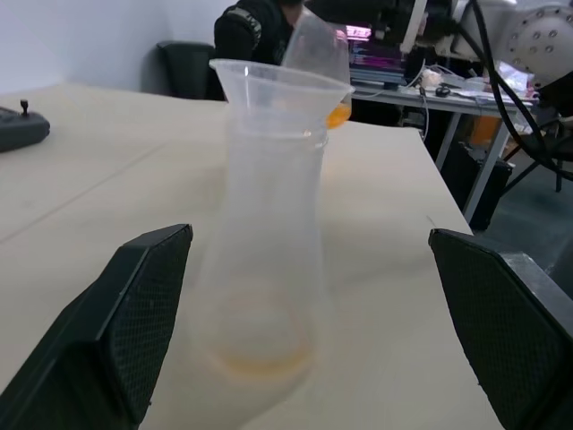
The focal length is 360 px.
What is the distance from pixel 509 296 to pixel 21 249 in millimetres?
324

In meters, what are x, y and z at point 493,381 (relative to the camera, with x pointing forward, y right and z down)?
(0.071, 0.042, 0.034)

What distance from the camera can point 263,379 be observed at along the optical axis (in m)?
0.19

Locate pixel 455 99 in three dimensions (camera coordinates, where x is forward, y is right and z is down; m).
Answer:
(1.145, 0.555, -0.383)

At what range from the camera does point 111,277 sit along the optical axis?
67 mm

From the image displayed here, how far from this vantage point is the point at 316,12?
286 mm

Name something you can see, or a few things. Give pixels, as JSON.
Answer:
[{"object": "funnel", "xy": [279, 85]}]

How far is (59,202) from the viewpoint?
34.4 centimetres

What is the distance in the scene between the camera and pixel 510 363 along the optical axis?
0.07 metres

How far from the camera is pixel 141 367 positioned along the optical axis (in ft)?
0.22

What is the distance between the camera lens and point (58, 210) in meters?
0.33

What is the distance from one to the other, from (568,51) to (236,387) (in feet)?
1.14

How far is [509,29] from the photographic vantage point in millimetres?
289

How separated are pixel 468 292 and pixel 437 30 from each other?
297mm

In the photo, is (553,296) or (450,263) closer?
(553,296)

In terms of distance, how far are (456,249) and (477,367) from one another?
0.091 ft

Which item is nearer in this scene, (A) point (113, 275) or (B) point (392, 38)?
(A) point (113, 275)

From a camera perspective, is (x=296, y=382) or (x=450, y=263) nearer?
(x=450, y=263)
